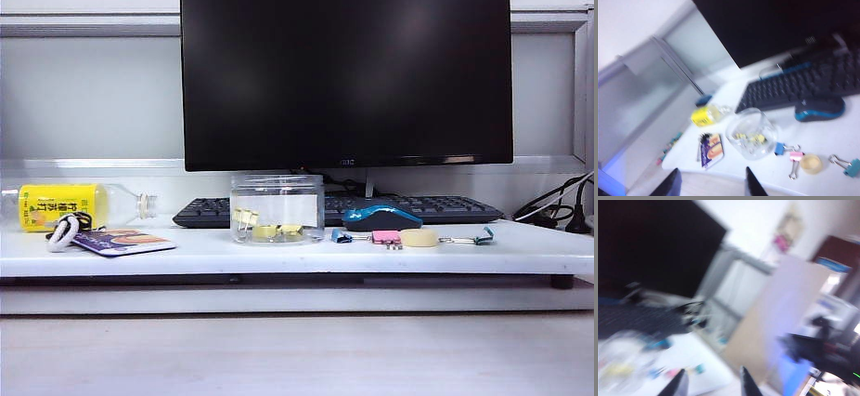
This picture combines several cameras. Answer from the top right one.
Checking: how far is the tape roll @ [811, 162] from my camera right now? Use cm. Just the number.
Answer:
31.3
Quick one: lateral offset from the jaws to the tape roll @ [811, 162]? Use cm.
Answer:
right 14.0
